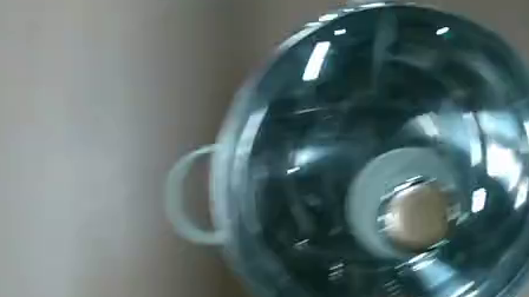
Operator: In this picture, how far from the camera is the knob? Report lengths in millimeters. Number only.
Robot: 243
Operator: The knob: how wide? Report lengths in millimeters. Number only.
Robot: 37
